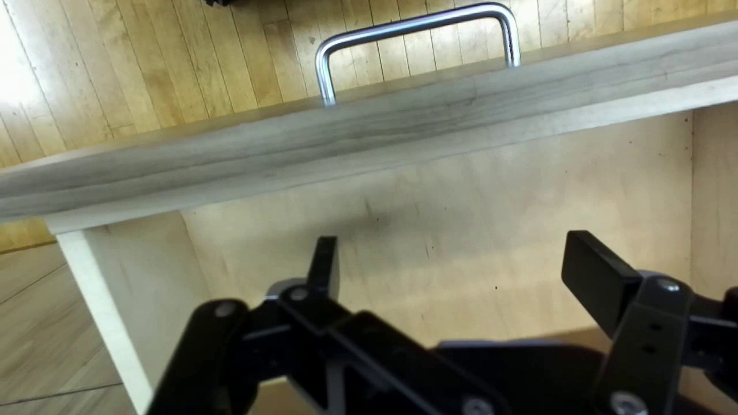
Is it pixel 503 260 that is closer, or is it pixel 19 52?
pixel 503 260

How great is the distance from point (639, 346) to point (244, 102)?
95.4 centimetres

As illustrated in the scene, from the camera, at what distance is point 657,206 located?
0.934 feet

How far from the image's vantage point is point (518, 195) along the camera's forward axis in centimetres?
28.3

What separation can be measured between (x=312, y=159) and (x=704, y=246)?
10.73 inches

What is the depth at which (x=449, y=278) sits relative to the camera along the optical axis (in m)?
0.30

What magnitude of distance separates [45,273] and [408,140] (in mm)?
850

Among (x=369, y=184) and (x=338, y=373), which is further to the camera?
(x=369, y=184)

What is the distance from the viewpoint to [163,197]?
176 mm

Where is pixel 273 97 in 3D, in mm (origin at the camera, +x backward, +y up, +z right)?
(-935, 233, -221)

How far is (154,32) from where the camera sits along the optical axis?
896mm

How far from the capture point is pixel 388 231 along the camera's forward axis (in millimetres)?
291

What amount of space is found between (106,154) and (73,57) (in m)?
0.96

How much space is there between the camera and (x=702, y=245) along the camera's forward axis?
28.2 centimetres

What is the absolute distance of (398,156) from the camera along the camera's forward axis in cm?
17.0

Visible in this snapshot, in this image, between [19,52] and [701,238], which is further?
[19,52]

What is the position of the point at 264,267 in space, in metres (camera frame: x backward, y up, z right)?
(-0.299, -0.046, -0.077)
